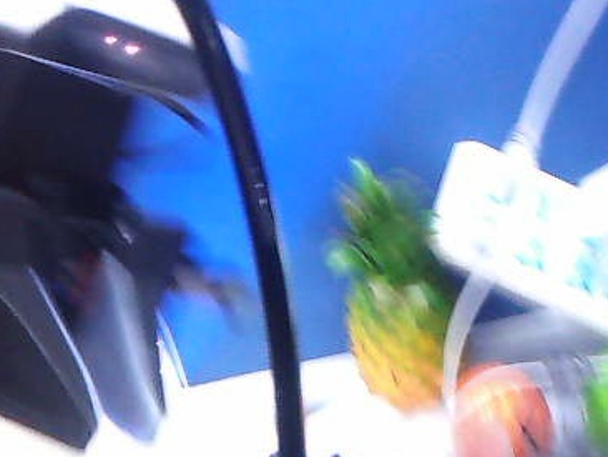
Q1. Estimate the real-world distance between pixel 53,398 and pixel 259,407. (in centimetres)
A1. approximately 51.4 centimetres

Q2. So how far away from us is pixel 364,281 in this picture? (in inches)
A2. approximately 24.2 inches

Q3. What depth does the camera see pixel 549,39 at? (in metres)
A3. approximately 0.584 metres

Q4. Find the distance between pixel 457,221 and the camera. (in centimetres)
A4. approximately 58.8 centimetres

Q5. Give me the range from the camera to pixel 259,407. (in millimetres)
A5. approximately 703 millimetres

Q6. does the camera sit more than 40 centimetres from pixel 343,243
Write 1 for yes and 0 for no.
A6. 1

